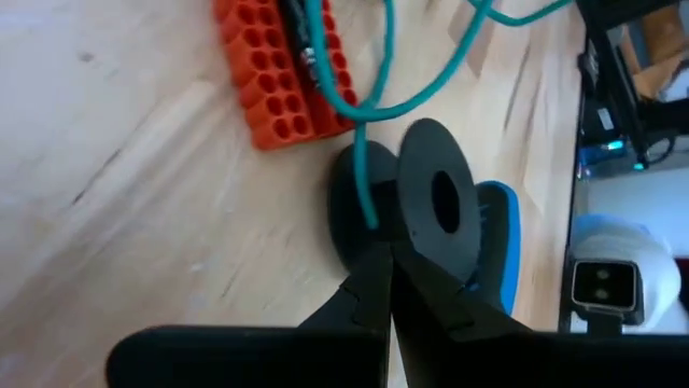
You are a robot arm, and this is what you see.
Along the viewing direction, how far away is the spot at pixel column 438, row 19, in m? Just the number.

0.224

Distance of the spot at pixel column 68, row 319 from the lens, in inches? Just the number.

3.4

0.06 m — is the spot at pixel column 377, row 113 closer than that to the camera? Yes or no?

no

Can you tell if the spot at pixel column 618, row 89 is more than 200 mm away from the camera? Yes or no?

yes

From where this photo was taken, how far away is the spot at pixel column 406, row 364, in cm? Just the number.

8.1

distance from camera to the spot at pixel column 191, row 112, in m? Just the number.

0.112

